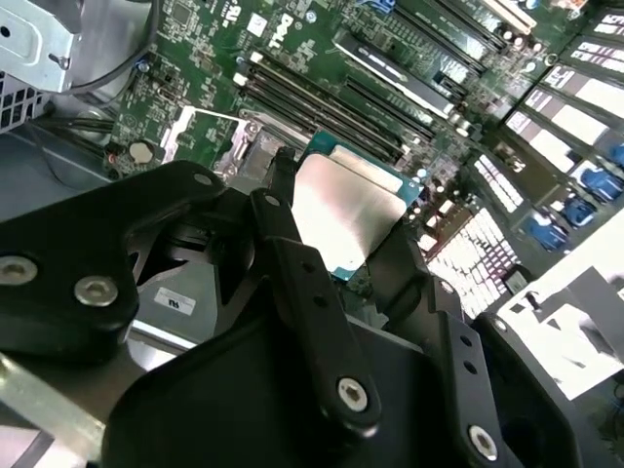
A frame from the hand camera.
**Looking at this photo, is point x=247, y=220 or point x=352, y=303 farther from where the picture was taken?**
Point x=352, y=303

**the depth at point x=616, y=122?**
225 mm

**Say whether point x=496, y=249 is located less than 600 mm from the camera that shot this.**
Yes

**Could you estimate how far point x=369, y=306 is from the camera?**
392 mm

**camera to point x=543, y=24 distance pls**
284 mm

**How far is point x=143, y=238 from me, looking through this camera?**
85 mm

**Give an estimate of the distance between point x=352, y=303 and point x=496, y=249.**
169 mm

